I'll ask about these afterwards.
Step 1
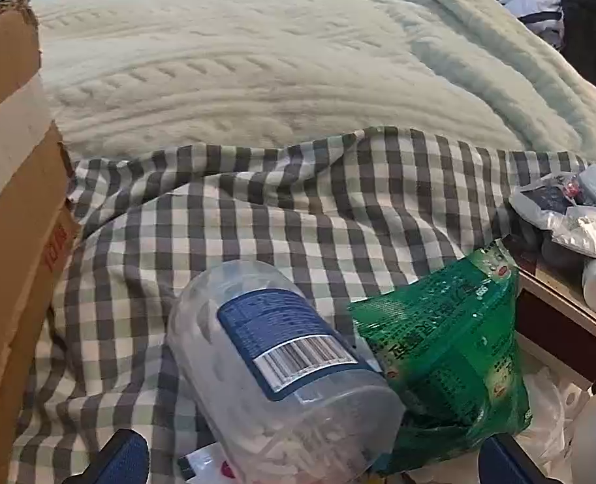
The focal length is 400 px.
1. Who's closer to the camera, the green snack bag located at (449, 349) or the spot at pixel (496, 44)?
the green snack bag located at (449, 349)
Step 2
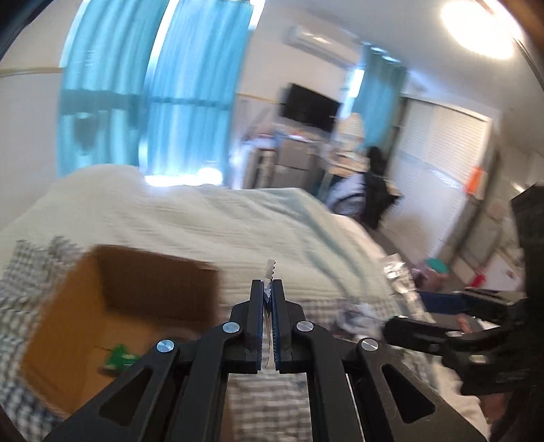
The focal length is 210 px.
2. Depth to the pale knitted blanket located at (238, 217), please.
712 millimetres
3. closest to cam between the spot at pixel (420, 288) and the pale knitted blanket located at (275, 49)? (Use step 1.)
the spot at pixel (420, 288)
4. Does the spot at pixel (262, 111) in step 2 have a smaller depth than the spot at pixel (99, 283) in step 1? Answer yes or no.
no
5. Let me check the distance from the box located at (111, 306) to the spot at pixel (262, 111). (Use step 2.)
2351 millimetres
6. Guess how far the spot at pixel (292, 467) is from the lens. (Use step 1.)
118 millimetres
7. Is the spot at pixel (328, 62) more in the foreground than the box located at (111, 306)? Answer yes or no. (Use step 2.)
no
